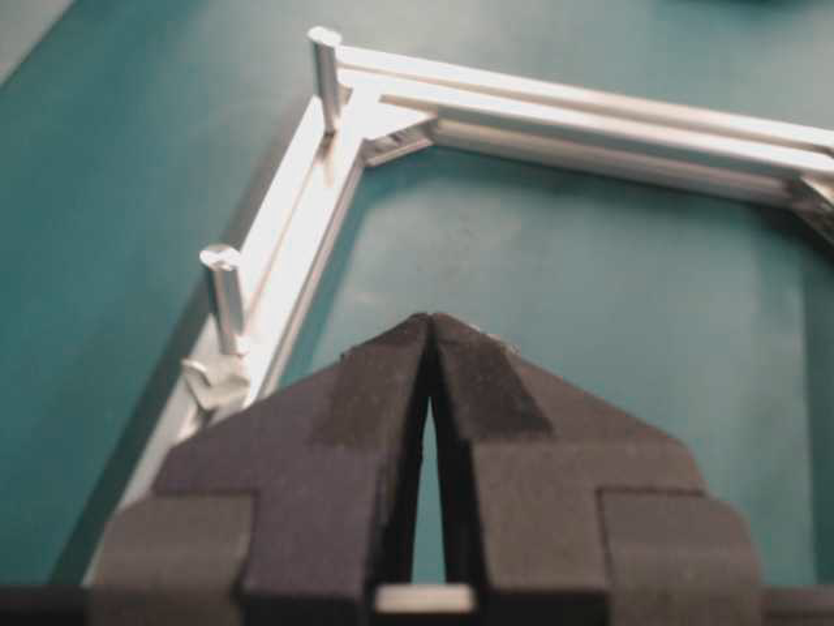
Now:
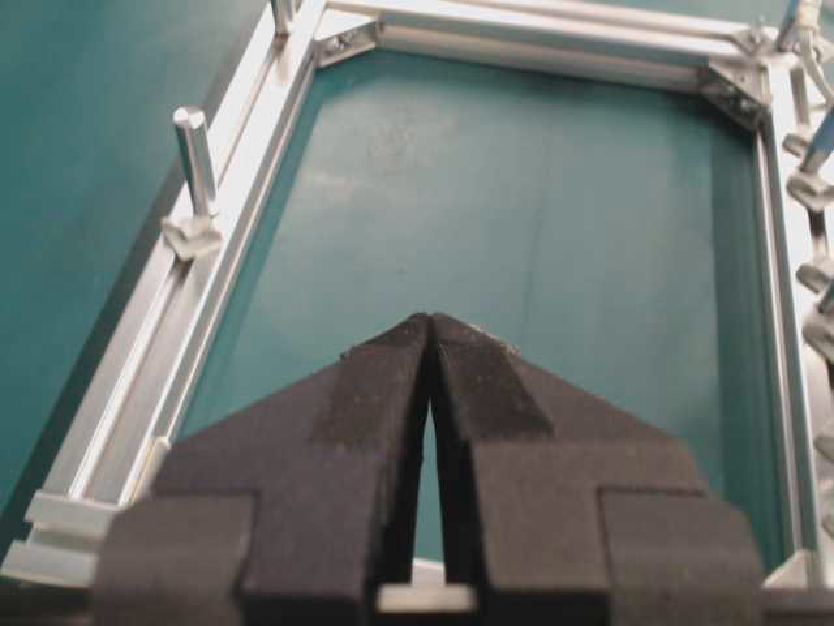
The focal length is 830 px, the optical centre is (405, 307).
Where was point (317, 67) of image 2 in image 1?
[366, 166]
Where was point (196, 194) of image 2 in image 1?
[223, 330]
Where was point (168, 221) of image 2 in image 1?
[190, 363]
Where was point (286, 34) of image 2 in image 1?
[332, 132]
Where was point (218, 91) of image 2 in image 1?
[257, 191]
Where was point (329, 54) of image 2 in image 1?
[380, 152]
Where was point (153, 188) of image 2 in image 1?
[181, 302]
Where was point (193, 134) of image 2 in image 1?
[222, 272]
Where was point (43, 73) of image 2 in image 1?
[74, 163]
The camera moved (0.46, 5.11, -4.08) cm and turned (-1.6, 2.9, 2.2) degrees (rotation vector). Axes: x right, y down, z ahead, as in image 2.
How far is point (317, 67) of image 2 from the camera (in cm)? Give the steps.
In image 1: (366, 166)
Lens distortion: small
Corrected for the turn = (366, 166) rotated by (1.6, -2.9, -2.2) degrees = (318, 144)
Disparity in y = 144 − 67 = 77 px
Pixels from centre = 144 − 307 = -163 px
Depth = (focal length × move down − pixels from centre × move ahead) / disparity = (830 × 5.11 − (-163) × (-4.08)) / 77 = (4241.3 − 665.04) / 77 = 3576.26 / 77 = 46.4 cm
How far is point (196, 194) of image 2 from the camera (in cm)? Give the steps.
In image 1: (223, 330)
Lens distortion: small
Corrected for the turn = (223, 330) rotated by (1.6, -2.9, -2.2) degrees = (179, 315)
Disparity in y = 315 − 194 = 121 px
Pixels from centre = 315 − 307 = 8 px
Depth = (focal length × move down − pixels from centre × move ahead) / disparity = (830 × 5.11 − 8 × (-4.08)) / 121 = (4241.3 − (-32.64)) / 121 = 4273.94 / 121 = 35.3 cm
